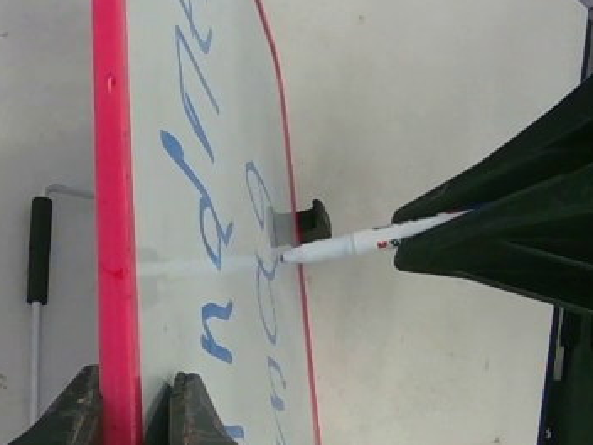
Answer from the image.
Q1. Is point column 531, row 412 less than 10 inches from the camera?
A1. nope

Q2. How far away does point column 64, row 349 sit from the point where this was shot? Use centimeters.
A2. 33.0 centimeters

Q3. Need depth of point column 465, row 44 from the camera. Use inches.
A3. 24.5 inches

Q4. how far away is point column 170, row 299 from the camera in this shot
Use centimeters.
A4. 14.9 centimeters

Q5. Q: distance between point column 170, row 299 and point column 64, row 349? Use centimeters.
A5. 20.4 centimeters

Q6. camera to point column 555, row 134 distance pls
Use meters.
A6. 0.273 meters

